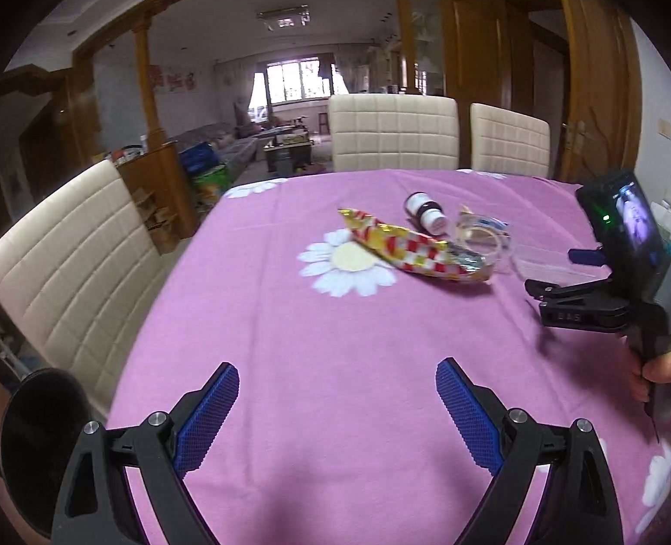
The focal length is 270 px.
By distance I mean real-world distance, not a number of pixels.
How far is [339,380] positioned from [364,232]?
0.186 m

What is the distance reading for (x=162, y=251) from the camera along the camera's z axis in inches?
76.55

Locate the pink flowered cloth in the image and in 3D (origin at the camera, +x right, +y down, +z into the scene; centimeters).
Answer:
(337, 341), at (0.2, 6.0, 22.6)

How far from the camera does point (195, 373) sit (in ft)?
0.670

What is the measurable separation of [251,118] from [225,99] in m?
0.770

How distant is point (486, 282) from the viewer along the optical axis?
0.270 metres

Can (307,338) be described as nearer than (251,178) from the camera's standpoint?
Yes

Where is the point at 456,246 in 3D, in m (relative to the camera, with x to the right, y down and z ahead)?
(0.120, -0.027, 0.245)

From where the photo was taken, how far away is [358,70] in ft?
14.150

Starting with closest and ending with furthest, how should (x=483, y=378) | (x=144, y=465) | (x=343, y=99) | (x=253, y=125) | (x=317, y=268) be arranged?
(x=144, y=465)
(x=483, y=378)
(x=317, y=268)
(x=343, y=99)
(x=253, y=125)

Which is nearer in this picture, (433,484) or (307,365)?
(433,484)

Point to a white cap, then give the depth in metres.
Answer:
(436, 224), 0.332 metres

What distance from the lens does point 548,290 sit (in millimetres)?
185

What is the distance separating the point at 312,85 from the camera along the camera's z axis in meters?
4.628

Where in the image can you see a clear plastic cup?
(484, 241)

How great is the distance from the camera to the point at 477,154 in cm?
75.0

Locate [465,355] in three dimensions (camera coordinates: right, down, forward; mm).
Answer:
(111, 69, 199)

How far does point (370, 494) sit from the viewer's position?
12.2 centimetres

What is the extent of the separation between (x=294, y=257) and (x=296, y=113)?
5.823 meters

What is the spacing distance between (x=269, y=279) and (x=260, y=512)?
0.240m
